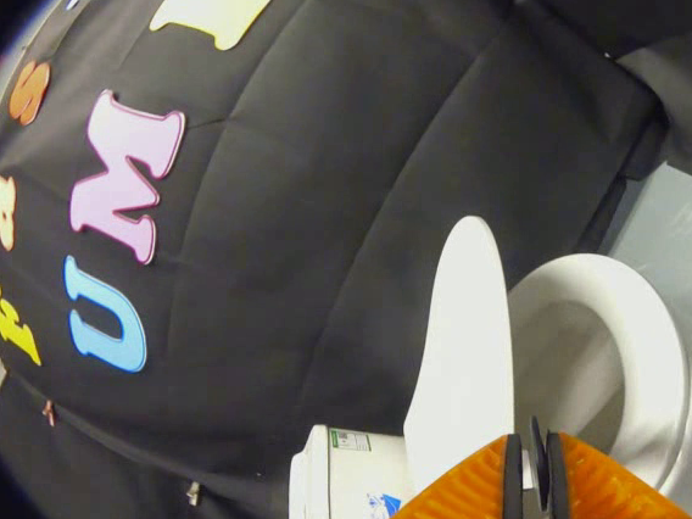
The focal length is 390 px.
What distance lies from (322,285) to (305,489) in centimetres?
53.5

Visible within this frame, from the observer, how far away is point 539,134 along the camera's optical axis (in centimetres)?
83.6

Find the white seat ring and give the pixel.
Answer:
(647, 333)

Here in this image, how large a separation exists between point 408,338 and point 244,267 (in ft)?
1.565

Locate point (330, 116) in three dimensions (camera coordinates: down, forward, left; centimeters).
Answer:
(-34.3, 80.4, 6.0)

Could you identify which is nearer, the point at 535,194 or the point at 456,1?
the point at 456,1

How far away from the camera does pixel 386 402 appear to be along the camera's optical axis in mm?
1109

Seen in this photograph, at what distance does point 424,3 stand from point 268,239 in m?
0.697

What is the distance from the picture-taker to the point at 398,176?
861 millimetres

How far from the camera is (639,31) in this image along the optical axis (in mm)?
613

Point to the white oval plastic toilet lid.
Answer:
(464, 357)

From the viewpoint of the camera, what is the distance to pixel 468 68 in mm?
769

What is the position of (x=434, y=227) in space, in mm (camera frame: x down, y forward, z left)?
(-87, 910, -208)

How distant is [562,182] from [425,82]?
18.43 inches

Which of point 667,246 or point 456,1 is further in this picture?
point 667,246

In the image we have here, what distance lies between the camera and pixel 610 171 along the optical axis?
2.891 ft

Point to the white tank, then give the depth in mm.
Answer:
[344,486], 501 mm

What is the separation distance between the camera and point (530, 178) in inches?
34.51

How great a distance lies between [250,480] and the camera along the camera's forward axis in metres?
1.229
